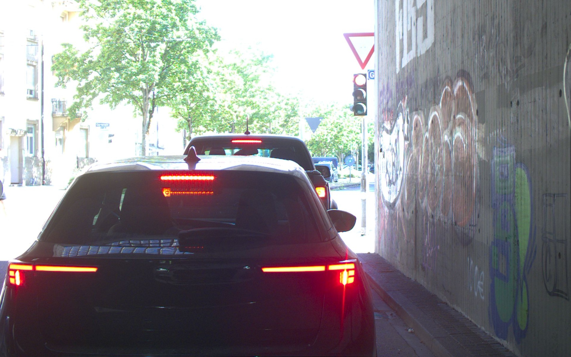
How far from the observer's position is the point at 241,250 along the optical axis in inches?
173

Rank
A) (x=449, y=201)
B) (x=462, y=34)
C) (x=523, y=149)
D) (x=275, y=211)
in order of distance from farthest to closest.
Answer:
(x=449, y=201)
(x=462, y=34)
(x=523, y=149)
(x=275, y=211)

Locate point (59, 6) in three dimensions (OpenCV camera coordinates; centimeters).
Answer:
(-1354, -1005, 6141)

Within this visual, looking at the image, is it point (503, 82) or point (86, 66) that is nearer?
point (503, 82)

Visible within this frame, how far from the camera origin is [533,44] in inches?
279

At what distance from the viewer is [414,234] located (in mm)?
12669

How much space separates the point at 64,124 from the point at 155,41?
1080cm

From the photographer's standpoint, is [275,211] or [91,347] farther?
[275,211]

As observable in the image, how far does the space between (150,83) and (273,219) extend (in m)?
54.6

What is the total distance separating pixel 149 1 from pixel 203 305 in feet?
170

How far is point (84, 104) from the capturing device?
5830 cm

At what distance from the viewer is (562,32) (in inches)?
252

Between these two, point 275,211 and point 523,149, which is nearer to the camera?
point 275,211

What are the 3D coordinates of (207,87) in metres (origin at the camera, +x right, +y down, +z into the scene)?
(-4.56, -5.17, 61.04)

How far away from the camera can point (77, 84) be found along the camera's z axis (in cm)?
5536

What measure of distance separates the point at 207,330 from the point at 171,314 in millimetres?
175

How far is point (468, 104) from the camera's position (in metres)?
9.30

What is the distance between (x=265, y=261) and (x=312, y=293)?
0.24m

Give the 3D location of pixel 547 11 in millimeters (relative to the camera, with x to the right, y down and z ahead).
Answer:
(1734, -1065, 6707)

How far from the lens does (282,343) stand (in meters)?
4.27

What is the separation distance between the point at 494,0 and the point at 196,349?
16.3 ft

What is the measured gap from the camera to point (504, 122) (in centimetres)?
792

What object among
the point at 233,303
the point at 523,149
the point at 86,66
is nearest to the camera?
the point at 233,303
